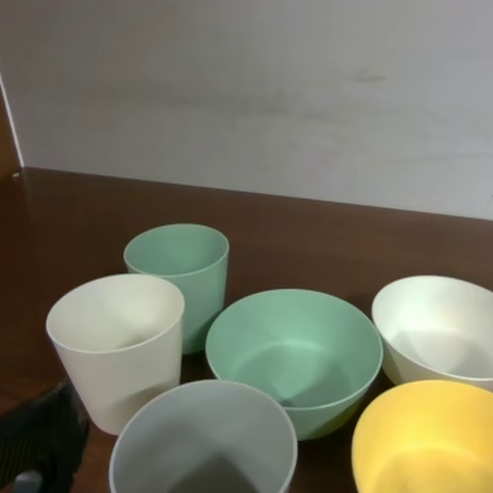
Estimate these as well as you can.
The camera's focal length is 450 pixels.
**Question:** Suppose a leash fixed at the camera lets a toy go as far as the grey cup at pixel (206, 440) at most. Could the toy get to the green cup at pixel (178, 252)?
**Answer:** no

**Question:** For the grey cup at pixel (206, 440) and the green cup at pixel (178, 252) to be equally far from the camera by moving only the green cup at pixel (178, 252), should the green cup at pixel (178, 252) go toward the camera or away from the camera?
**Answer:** toward the camera

